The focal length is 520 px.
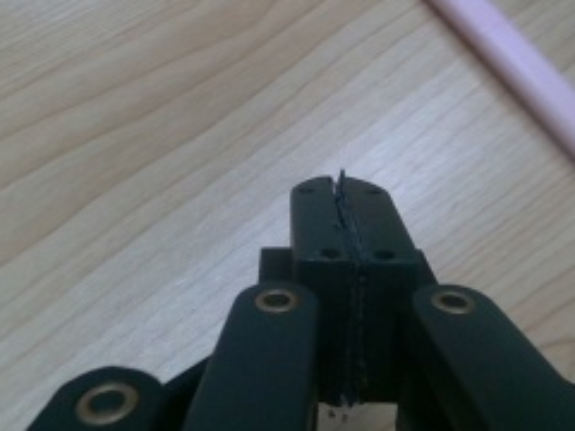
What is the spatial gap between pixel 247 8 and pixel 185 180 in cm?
6.2

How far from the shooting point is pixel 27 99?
146 millimetres

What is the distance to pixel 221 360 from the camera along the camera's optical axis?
64mm

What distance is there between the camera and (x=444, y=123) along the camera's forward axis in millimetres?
146

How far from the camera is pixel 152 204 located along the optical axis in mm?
134

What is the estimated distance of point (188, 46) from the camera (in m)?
0.15

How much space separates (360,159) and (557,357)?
2.71 inches

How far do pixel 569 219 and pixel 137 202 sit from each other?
0.370 feet

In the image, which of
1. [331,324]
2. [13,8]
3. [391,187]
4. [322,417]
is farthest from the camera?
[13,8]

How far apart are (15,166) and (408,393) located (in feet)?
0.37

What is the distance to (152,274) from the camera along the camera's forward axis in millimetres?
126

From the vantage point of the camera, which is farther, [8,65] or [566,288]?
[8,65]

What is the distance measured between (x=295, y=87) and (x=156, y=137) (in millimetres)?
41

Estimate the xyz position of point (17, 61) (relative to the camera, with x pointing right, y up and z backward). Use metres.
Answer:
(-0.077, 0.044, -0.151)

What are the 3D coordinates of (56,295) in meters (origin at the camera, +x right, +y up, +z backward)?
(-0.055, -0.019, -0.124)

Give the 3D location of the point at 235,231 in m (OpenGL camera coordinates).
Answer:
(-0.013, -0.004, -0.131)

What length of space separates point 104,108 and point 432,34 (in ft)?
0.33

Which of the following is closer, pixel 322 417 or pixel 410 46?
pixel 322 417

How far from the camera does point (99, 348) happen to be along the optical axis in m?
0.12

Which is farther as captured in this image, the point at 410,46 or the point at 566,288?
the point at 410,46

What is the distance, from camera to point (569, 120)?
0.481 ft

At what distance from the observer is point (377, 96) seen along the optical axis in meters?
0.15

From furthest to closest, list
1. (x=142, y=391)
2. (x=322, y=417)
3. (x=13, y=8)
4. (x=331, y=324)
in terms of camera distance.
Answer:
(x=13, y=8) > (x=322, y=417) > (x=331, y=324) > (x=142, y=391)
